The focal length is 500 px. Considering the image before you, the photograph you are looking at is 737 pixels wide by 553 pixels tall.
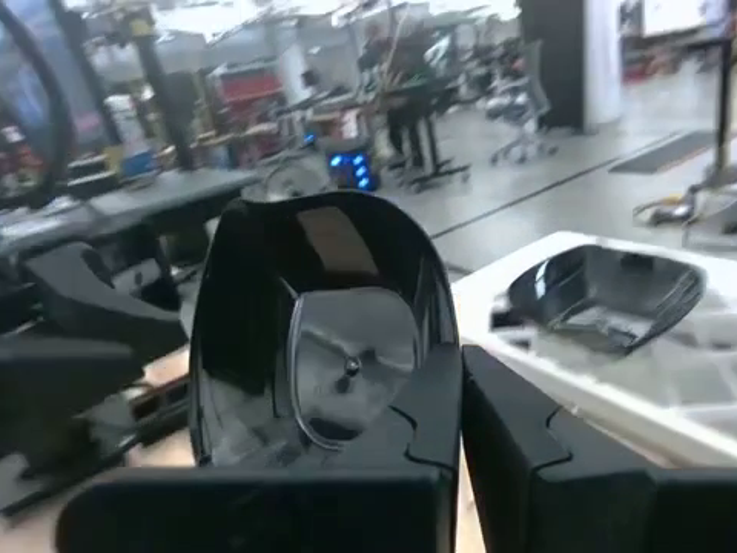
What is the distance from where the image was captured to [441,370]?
0.295 ft

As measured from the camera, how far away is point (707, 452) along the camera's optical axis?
0.510 ft

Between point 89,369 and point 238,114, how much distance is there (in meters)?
4.613

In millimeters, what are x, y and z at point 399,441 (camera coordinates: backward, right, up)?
(-64, 4, -21)

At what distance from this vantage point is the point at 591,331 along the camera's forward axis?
0.232 m

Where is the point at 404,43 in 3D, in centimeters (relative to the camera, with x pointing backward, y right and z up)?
(-486.9, 36.2, 226.9)

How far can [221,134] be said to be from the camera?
4397 millimetres

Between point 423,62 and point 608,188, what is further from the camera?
point 423,62

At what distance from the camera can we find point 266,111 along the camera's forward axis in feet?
14.935

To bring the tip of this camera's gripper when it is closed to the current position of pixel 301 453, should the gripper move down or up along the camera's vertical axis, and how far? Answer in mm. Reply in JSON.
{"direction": "down", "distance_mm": 29}

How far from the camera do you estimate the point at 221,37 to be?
14.024ft

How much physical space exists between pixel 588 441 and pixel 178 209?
1065mm

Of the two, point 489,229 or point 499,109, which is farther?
point 499,109

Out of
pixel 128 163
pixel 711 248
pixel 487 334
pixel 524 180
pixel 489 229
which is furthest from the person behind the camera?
pixel 524 180

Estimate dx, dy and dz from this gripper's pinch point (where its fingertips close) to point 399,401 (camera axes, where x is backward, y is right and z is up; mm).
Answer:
(31, -15, 0)

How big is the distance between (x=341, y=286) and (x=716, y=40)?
3.227m

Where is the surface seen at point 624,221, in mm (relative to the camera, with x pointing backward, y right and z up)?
(-2849, 1523, 324)

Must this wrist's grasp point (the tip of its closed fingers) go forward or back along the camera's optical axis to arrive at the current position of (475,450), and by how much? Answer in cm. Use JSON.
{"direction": "back", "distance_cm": 2.2}

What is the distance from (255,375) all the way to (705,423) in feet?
0.510

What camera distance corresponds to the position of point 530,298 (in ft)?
0.805

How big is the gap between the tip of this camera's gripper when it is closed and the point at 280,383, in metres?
0.066

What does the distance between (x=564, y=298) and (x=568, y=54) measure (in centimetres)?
536.3

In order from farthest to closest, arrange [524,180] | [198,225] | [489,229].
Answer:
1. [524,180]
2. [489,229]
3. [198,225]

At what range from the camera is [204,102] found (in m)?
4.288

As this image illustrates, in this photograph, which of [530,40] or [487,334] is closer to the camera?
[487,334]

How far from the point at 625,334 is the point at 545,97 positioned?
5441 mm

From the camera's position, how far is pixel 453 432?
67 mm
